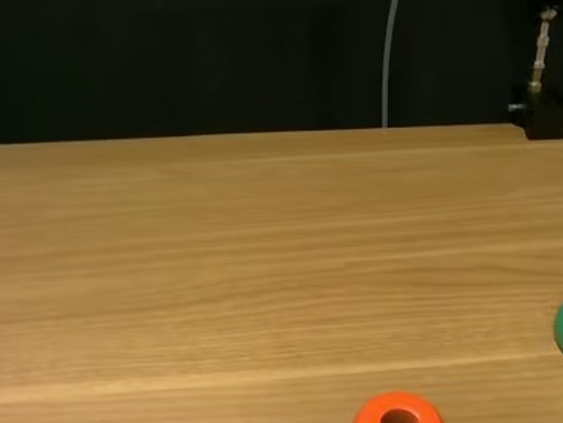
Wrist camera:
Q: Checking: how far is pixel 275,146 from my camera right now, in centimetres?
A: 58.1 cm
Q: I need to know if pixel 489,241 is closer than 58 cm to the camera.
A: yep
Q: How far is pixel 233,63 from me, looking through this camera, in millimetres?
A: 683 mm
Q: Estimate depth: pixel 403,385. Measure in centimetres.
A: 29.4 cm
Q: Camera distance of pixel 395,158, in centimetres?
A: 54.4 cm
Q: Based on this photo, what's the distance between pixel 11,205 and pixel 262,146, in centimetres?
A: 22.5 cm
